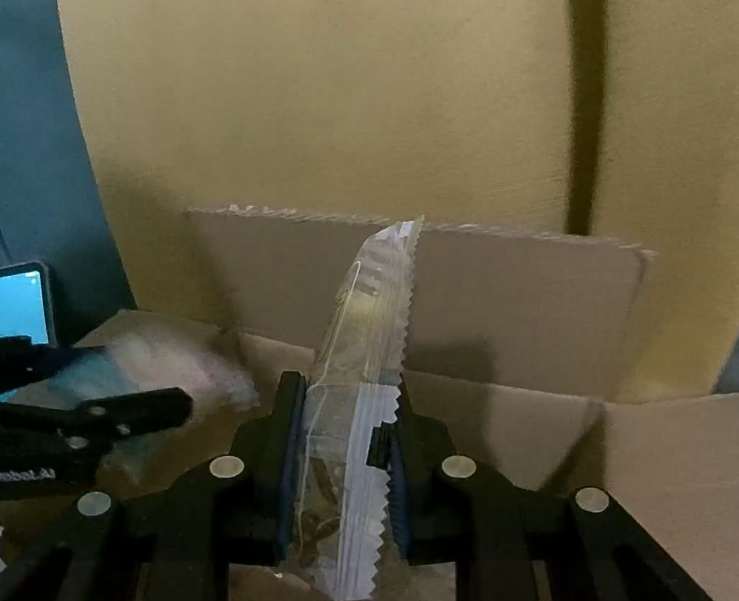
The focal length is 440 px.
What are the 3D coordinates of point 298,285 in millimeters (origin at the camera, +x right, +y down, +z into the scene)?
(-42, -9, 260)

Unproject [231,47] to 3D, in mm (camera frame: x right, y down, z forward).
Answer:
(-68, -127, 187)

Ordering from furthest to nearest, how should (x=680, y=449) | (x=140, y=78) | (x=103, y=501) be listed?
(x=140, y=78) > (x=680, y=449) > (x=103, y=501)

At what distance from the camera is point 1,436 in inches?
3.87

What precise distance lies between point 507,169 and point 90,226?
1.227 ft

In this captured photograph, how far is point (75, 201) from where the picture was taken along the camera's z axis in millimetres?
341

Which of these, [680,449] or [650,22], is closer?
[650,22]

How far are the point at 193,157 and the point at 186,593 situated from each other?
238 mm

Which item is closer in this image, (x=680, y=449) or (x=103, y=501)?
(x=103, y=501)

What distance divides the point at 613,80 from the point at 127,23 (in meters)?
0.25

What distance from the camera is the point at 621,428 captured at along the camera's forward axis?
0.680 ft

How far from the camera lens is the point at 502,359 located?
240 millimetres

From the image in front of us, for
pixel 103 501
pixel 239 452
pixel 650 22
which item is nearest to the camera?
pixel 103 501

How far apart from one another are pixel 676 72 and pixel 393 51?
12.0 centimetres

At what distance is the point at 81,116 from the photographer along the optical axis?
243 millimetres

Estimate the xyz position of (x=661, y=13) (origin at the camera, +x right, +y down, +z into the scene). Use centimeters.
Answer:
(10.4, -9.5, 10.3)

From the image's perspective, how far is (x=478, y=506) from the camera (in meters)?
0.07

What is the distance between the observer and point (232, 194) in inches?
9.45

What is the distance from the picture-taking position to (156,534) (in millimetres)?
62

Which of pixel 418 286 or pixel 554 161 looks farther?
pixel 418 286

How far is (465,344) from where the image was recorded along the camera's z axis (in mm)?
242

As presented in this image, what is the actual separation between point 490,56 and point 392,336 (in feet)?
0.45

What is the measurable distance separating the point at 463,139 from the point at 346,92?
5.8 centimetres
